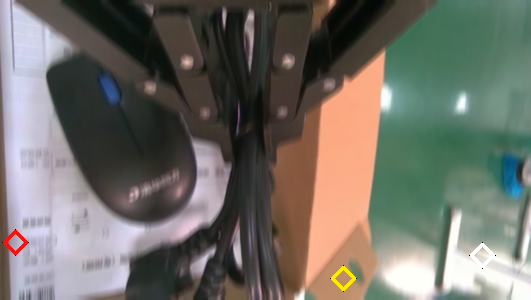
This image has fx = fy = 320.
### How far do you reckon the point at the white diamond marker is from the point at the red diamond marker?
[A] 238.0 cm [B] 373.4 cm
A

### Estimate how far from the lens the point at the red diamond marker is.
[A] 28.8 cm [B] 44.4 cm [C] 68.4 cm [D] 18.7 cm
D

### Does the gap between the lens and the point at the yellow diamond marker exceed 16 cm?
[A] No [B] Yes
B

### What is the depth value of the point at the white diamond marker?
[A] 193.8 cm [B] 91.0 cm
A

